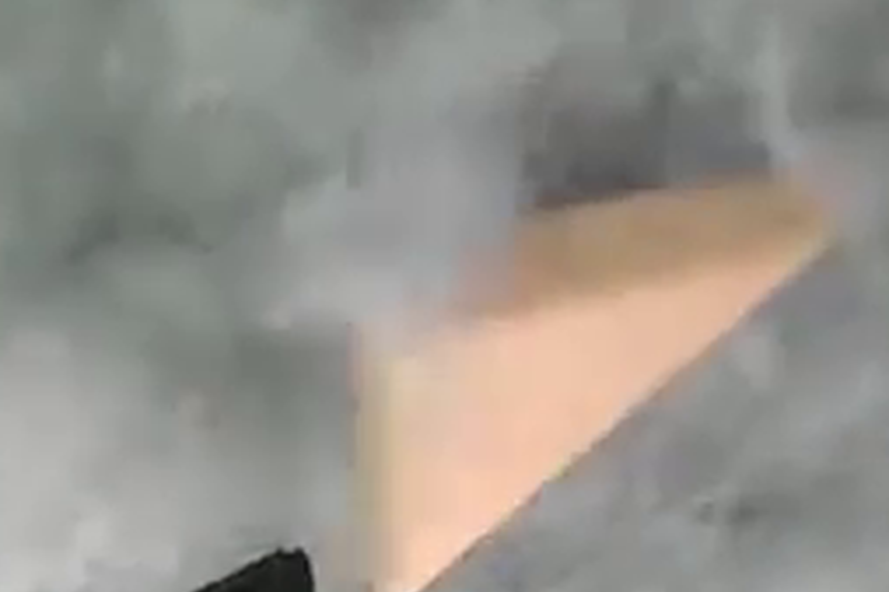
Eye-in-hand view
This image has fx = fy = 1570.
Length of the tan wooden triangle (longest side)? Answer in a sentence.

At full length, the tan wooden triangle measures close to 1.5 in.

